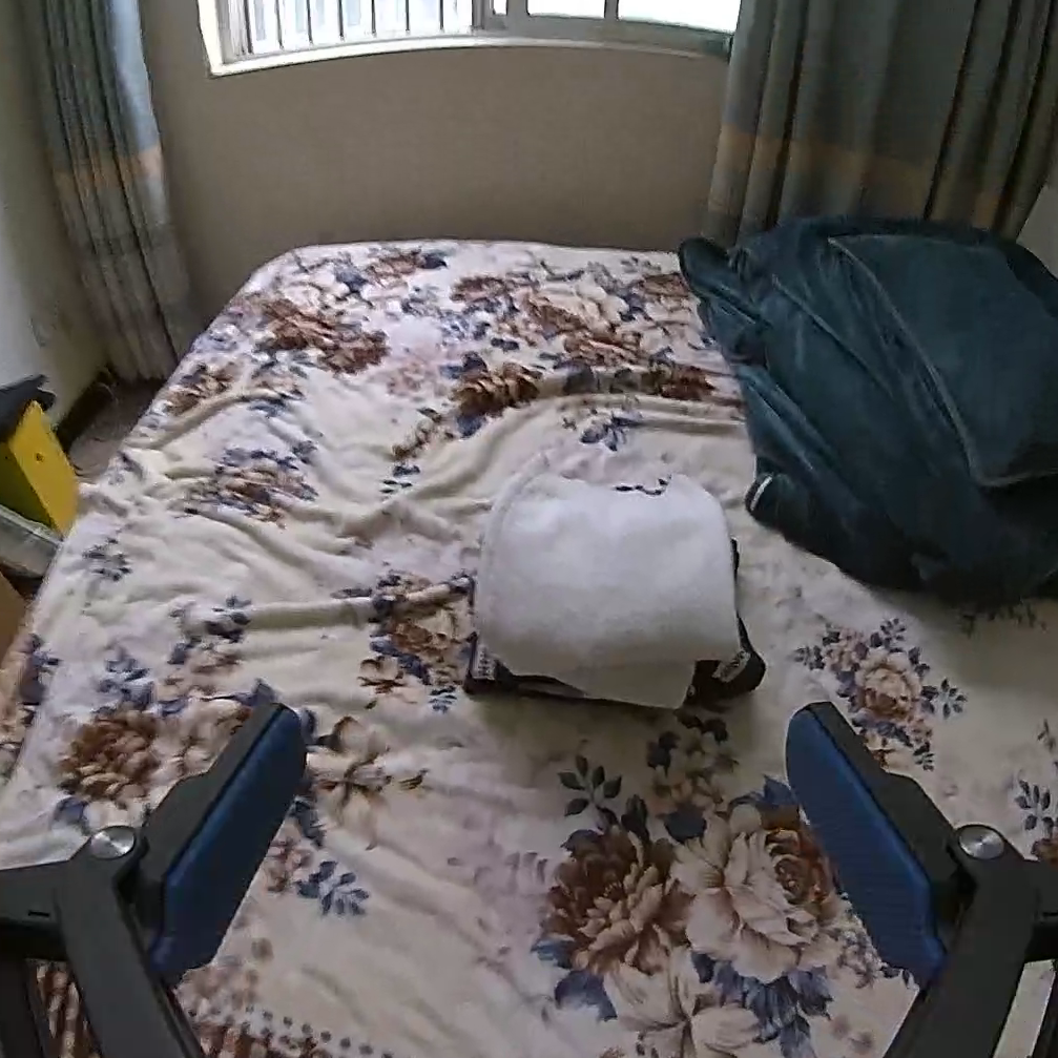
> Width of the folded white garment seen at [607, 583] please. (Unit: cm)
25.3 cm
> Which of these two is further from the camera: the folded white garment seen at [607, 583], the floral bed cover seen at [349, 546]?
the floral bed cover
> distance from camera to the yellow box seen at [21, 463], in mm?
1191 mm
